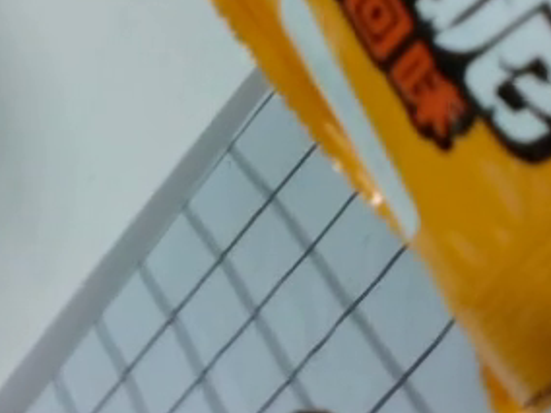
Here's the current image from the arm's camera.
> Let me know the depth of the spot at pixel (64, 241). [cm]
66.9 cm
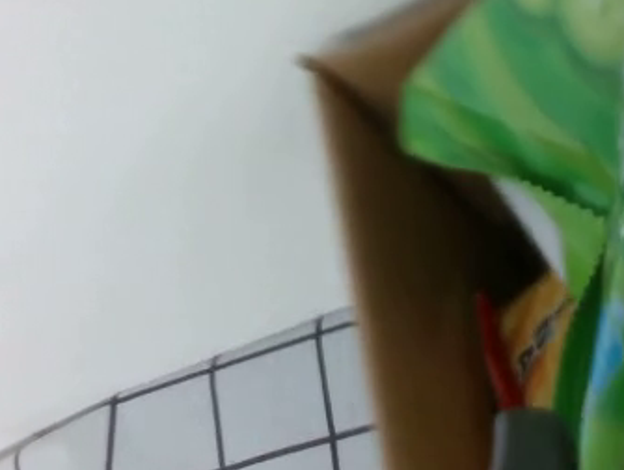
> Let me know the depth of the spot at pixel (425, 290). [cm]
28.6 cm
